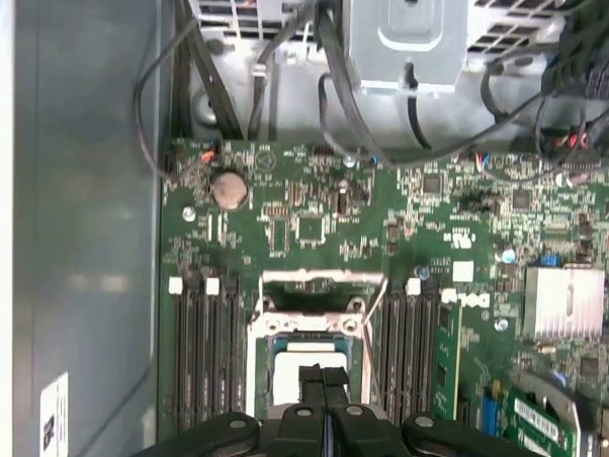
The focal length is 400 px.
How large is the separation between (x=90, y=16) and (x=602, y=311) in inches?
12.42

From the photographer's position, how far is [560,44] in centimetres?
20.2

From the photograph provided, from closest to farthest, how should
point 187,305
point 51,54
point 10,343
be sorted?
1. point 10,343
2. point 51,54
3. point 187,305

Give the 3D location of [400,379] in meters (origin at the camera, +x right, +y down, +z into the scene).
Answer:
(0.060, 0.094, 0.248)

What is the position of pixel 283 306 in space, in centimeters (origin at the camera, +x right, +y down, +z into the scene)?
(-1.3, 4.8, 24.6)

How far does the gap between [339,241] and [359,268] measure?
0.021m

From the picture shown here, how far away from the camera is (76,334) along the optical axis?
14.2 cm

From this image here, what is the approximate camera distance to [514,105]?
10.54 inches

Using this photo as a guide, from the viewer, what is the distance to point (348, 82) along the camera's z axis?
0.171 m

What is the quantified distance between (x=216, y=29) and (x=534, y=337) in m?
0.273

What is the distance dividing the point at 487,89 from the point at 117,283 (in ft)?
0.754

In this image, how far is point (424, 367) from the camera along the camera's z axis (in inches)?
9.82

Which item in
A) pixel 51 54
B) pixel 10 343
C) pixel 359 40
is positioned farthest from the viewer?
pixel 359 40

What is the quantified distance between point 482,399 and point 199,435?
0.218m

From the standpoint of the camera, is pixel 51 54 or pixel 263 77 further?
pixel 263 77

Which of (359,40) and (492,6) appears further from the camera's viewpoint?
(492,6)

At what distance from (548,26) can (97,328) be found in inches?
10.67

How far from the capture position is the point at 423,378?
0.250 meters

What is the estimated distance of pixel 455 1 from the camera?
163 millimetres

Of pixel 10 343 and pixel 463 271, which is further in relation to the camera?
pixel 463 271

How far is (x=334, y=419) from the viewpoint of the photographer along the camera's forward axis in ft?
0.370

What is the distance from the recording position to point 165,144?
23.7 centimetres

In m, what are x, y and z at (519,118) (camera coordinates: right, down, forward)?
(0.133, -0.068, 0.247)
